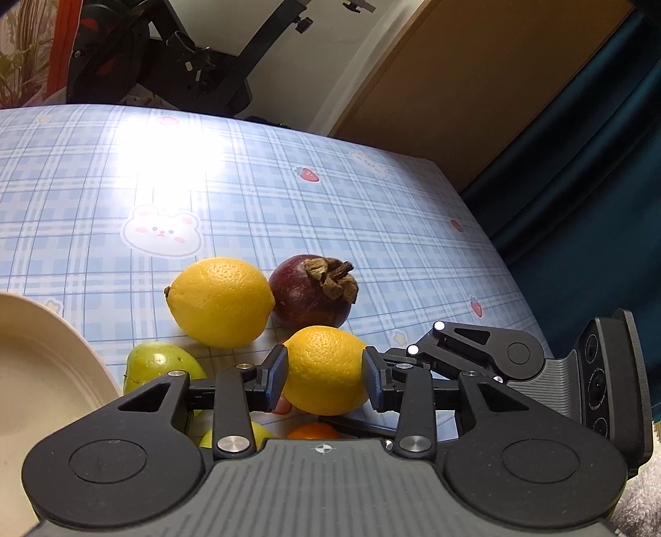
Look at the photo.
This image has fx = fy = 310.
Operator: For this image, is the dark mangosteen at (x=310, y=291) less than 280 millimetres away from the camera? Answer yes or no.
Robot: yes
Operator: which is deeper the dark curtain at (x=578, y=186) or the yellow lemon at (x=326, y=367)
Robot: dark curtain
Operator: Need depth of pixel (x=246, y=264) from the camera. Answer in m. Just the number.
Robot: 0.180
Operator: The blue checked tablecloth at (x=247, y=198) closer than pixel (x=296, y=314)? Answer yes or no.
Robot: no
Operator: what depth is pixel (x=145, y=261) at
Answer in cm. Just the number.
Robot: 19.4
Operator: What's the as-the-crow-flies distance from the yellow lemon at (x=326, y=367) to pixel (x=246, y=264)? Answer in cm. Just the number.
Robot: 7.7
